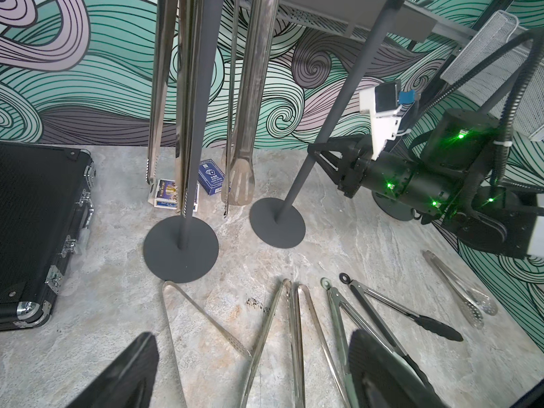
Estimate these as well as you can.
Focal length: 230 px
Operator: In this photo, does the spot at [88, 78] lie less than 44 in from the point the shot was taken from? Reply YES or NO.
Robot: YES.
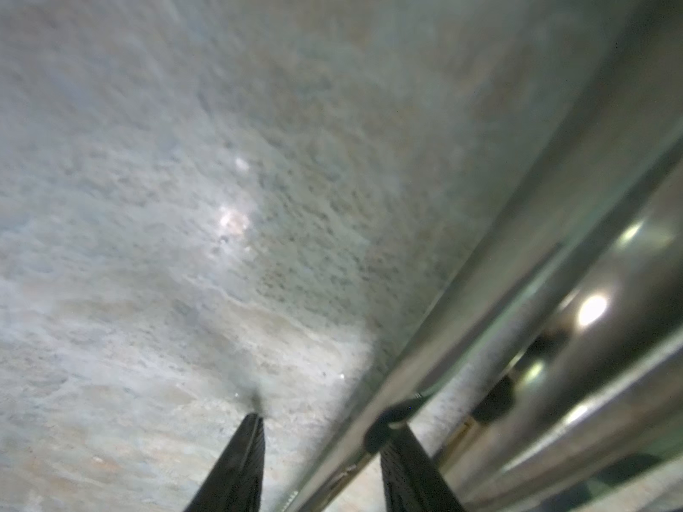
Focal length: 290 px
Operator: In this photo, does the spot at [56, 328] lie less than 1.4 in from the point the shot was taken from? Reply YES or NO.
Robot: NO.
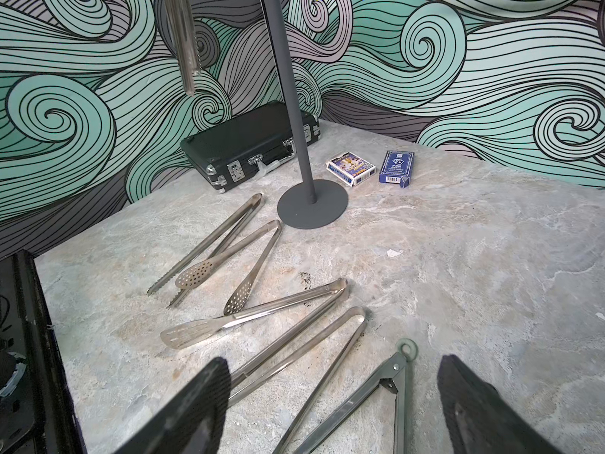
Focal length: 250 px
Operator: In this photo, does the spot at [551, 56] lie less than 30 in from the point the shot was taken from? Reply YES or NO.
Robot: YES.
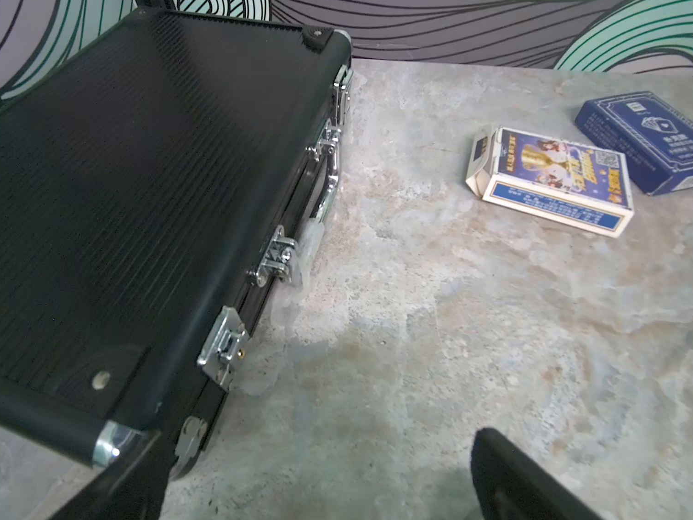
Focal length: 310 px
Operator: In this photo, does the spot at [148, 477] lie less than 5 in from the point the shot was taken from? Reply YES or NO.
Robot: YES.
